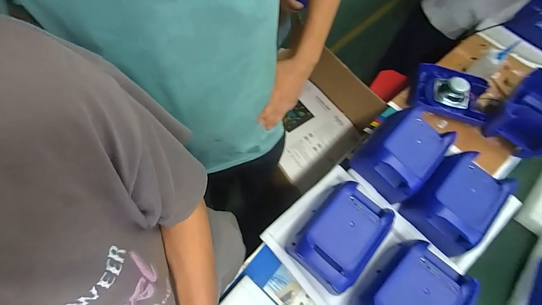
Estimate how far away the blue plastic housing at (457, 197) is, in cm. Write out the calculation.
Opposite edges: (515, 179), (445, 255)
Real size ≈ 25.0 cm
Size in pixels = sqrt((515 - 445)^2 + (255 - 179)^2) = 103 px
Focal length ≈ 260 px
Depth = focal length * real size / size in pixels = 260 * 25.0 / 103 = 63.1 cm
